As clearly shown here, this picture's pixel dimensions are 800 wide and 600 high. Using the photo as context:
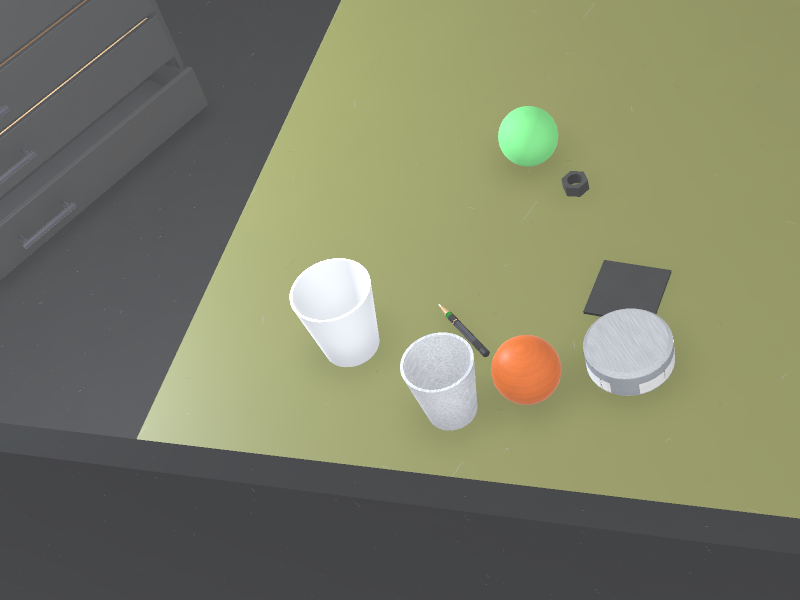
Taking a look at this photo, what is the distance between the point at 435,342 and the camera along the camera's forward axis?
1259 millimetres

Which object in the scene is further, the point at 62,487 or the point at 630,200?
the point at 630,200

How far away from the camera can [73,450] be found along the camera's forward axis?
0.79 meters

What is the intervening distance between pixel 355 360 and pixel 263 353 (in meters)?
0.11

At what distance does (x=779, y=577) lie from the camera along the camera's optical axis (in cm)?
66.2

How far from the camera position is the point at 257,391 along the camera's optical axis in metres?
1.36

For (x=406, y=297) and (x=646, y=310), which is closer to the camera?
(x=646, y=310)

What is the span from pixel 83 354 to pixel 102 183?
1.335 feet

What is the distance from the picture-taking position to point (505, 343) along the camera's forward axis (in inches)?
49.24

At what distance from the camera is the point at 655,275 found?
1336 mm

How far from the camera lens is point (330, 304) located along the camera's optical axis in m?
1.36

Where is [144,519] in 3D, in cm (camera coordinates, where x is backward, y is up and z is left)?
(-81.8, -13.6, 15.8)

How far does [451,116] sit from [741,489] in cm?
61.0

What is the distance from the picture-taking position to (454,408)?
1.24 meters

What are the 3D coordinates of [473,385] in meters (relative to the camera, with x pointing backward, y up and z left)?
(-1.242, -0.080, -0.069)

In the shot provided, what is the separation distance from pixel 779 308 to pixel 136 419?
1.25 meters

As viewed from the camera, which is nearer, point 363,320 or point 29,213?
point 363,320
